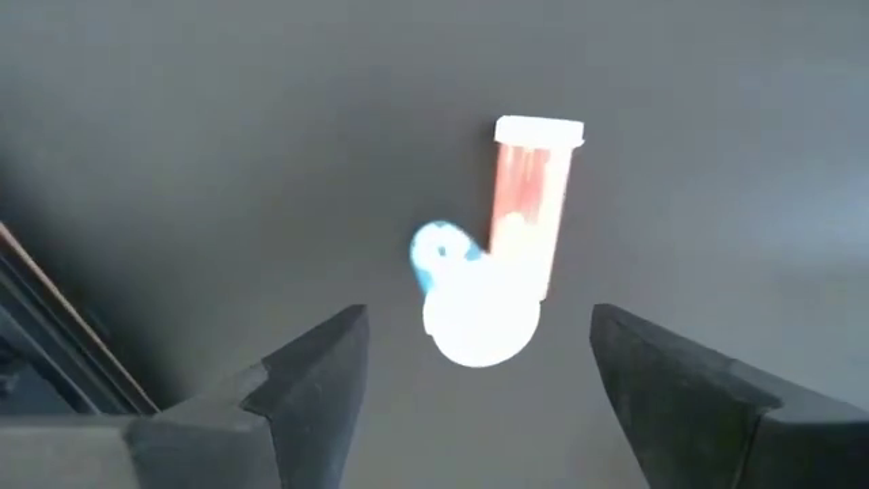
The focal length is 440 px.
The gap from the gripper tips to the upright blue bottle @ <469, 294> is around 11 mm.
